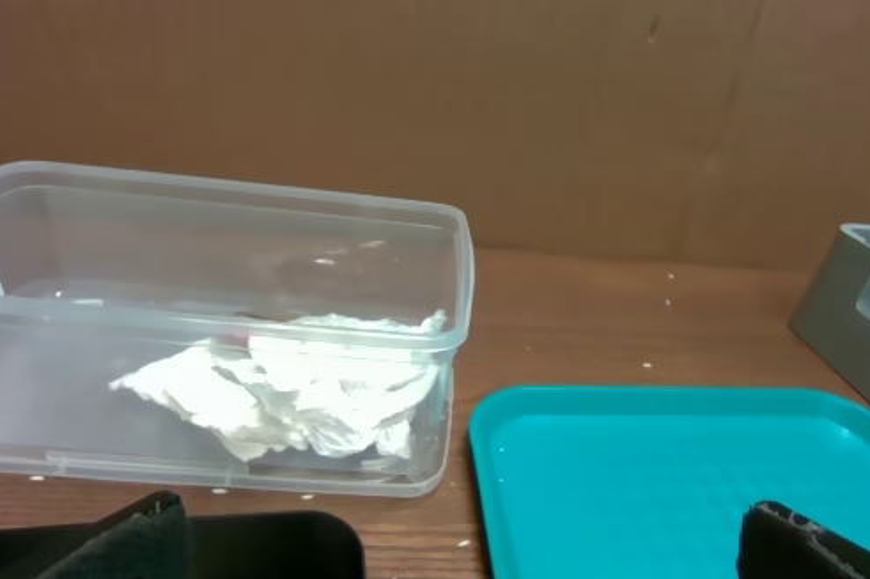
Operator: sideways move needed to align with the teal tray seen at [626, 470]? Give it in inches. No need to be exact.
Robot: Centering the tool tip on the teal tray seen at [626, 470] calls for a sideways translation of 4 inches to the right.
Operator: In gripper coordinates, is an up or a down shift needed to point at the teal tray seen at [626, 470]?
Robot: To aim directly at the teal tray seen at [626, 470], the end effector must shift, in its own frame, down.
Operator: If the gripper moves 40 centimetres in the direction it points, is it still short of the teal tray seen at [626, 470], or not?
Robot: No
